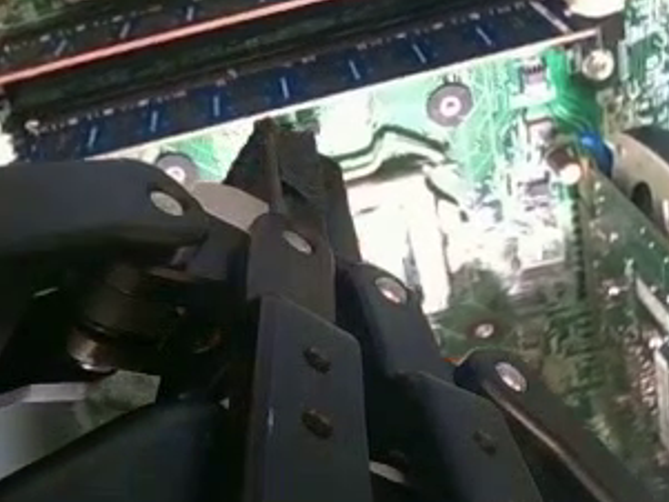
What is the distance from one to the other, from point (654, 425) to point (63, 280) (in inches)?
7.25

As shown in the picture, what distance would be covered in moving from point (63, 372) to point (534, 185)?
173mm

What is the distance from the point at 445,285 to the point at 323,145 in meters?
0.056

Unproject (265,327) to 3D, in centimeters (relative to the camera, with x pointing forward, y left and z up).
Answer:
(9.4, 0.7, -0.8)

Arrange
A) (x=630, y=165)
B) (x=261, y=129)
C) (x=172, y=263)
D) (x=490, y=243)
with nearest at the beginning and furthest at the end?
(x=172, y=263) < (x=261, y=129) < (x=630, y=165) < (x=490, y=243)

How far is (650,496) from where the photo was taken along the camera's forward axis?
0.107 metres

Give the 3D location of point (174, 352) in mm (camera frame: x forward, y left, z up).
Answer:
(109, 20, -13)

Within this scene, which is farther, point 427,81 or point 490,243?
point 490,243

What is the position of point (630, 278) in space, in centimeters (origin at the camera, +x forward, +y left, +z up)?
(22.4, -7.2, -0.7)

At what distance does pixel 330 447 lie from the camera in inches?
3.17

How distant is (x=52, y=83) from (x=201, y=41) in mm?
37

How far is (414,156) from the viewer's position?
23.9 centimetres

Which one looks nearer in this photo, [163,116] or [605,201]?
[163,116]

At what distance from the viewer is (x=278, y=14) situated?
0.205 metres

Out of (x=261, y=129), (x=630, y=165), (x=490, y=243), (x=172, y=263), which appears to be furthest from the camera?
(x=490, y=243)

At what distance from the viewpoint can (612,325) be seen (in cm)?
24.9

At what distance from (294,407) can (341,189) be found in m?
0.071

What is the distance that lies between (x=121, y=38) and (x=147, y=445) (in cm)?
12.8

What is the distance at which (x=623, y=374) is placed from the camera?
0.252 m

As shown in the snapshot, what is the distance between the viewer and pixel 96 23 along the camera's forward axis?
19.8 centimetres

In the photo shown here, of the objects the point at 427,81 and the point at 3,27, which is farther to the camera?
the point at 427,81

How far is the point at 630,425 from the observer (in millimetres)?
262

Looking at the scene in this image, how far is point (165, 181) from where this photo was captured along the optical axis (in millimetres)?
117
